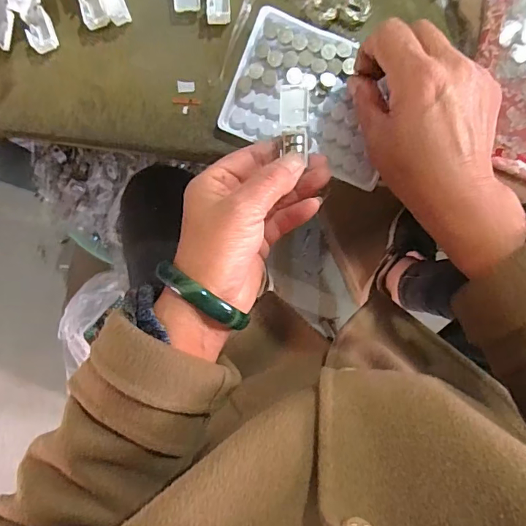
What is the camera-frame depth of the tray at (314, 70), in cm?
31.6
